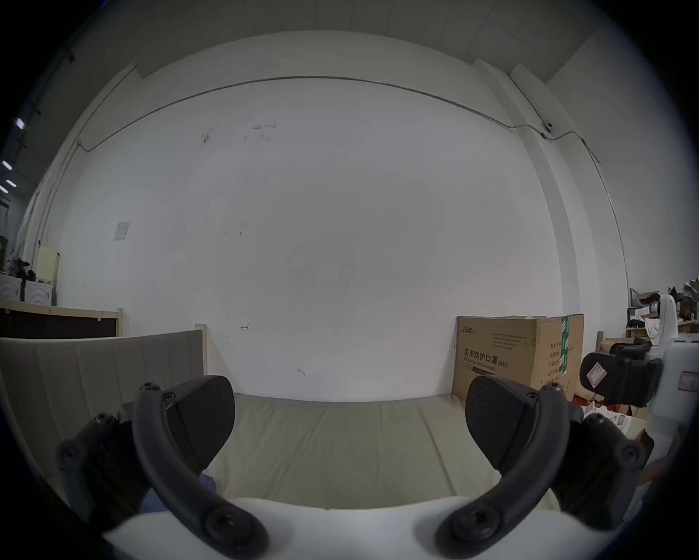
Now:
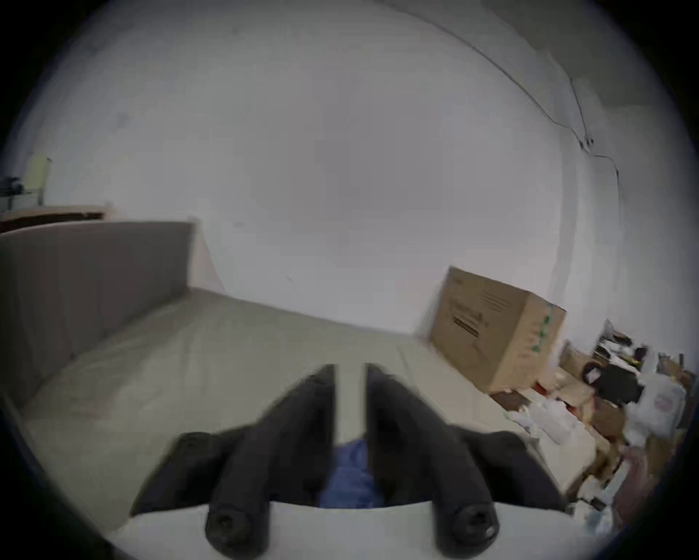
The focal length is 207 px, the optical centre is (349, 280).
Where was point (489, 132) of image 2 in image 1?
[453, 168]
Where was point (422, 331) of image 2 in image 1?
[444, 388]
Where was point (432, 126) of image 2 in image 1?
[398, 185]
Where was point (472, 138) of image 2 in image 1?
[440, 181]
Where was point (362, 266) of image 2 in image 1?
[366, 344]
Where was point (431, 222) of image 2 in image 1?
[424, 280]
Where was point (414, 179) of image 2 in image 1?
[396, 244]
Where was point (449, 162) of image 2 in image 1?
[425, 215]
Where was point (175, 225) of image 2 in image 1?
[185, 335]
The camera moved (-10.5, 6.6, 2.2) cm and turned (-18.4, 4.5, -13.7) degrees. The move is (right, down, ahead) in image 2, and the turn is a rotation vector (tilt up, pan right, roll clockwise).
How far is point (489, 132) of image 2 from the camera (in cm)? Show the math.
Match in image 1: (453, 168)
Lens distortion: too large to triangulate
Depth ≈ 105.7 cm
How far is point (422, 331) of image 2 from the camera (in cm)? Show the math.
Match in image 1: (444, 388)
Lens distortion: too large to triangulate
Depth ≈ 127.0 cm
